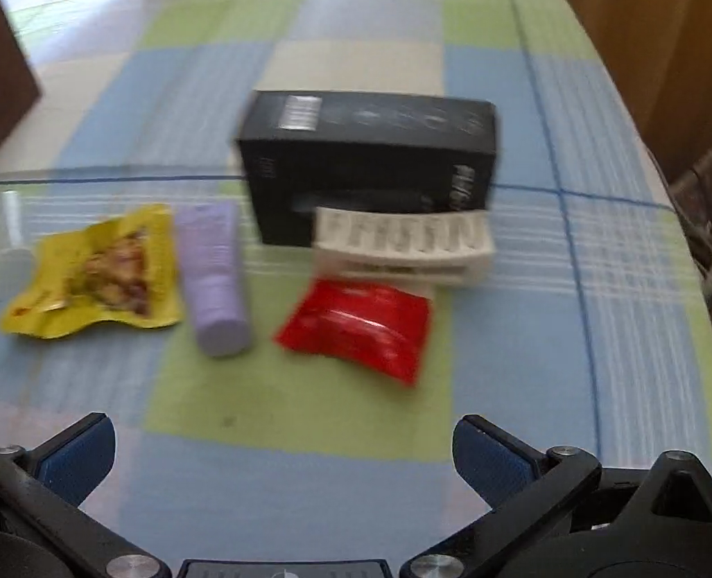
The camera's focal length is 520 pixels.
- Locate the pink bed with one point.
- There isn't a pink bed in this view.
- Locate a purple tube with one point.
- <212, 275>
- Point to a red packet.
- <355, 328>
- From the spot at pixel <331, 445>, how far is the black box at <366, 155>? A rough figure will do.
- ~5 inches
- Tell me if the checked cloth at <355, 22> is nearer to the camera than 9.5 inches. (Y/N)
- N
